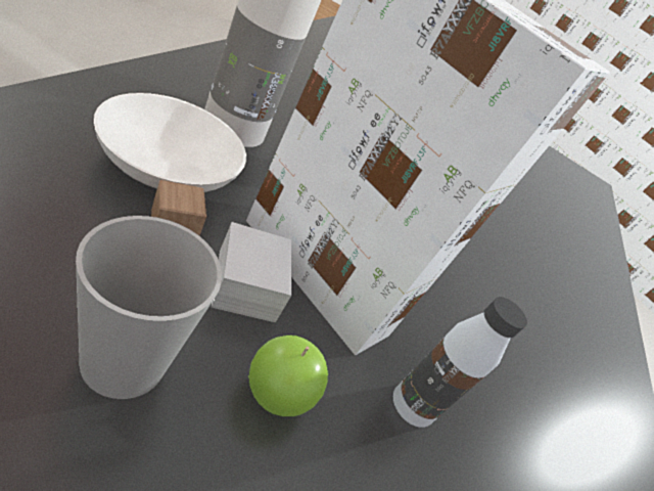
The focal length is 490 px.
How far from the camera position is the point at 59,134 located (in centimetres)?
51.9

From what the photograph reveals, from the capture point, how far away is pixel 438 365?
40.7cm

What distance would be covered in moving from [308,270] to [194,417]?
18.4cm

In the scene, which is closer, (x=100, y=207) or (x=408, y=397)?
(x=408, y=397)

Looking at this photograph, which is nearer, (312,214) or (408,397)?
(408,397)

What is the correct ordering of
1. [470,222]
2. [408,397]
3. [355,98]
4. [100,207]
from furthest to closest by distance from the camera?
1. [100,207]
2. [408,397]
3. [355,98]
4. [470,222]

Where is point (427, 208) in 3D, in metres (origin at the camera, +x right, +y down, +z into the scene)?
(0.079, -0.029, 0.385)

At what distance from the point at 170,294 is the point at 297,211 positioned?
0.545 feet

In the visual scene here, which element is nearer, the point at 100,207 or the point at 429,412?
the point at 429,412

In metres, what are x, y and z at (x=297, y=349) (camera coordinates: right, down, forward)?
(-0.022, 0.080, 0.376)

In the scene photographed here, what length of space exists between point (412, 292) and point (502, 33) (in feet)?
0.707

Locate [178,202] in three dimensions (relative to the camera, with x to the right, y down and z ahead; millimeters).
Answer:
(-139, -41, 458)

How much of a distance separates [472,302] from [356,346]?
22.2cm

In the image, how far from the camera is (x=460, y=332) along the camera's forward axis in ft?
1.294

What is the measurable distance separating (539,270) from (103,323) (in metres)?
0.665

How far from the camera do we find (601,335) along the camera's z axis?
704 mm

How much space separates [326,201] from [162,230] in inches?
6.60

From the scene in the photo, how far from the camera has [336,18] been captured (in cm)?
40.6

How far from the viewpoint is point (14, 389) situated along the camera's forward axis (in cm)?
32.5

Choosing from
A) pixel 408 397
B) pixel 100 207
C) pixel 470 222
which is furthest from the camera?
pixel 100 207

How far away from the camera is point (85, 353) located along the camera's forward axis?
1.053ft

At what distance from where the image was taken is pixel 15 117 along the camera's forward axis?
50.9 cm

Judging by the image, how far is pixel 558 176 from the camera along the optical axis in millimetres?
1138
